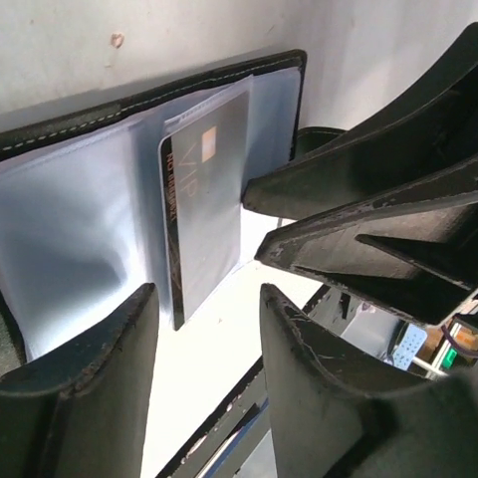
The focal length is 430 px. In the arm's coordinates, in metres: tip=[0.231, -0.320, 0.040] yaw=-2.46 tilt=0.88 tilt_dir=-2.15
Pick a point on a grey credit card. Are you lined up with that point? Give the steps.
Grey credit card: at (202, 149)
Spot straight below the gripper: (165, 265)
Error right in the picture: about 0.022 m
Error up in the picture: about 0.039 m
Picture right, in the arm's axes = (cos(yaw), sin(yaw)) = (cos(-2.46), sin(-2.46)) = (-0.777, -0.630)
Picture up, in the arm's axes = (-sin(yaw), cos(yaw)) = (0.630, -0.777)
Move = error right * picture right + error up * picture up = 0.022 * (-0.777, -0.630) + 0.039 * (0.630, -0.777) = (0.007, -0.044) m
Target = tip + move = (0.231, -0.320) + (0.007, -0.044) = (0.238, -0.364) m
Length of the move = sqrt(0.007^2 + (-0.044)^2) = 0.045 m
Lined up (within 0.02 m)? 0.045 >= 0.02, so no
